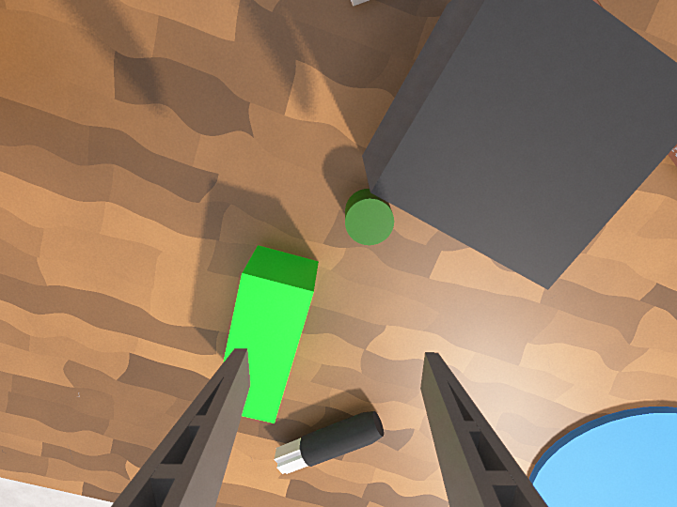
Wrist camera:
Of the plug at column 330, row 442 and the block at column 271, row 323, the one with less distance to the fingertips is the block.
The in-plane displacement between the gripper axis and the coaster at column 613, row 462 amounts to 0.14 m right and 0.10 m down.
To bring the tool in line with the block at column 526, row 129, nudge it right.
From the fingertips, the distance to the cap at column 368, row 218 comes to 0.05 m.
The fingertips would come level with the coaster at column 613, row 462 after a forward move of 0.06 m.
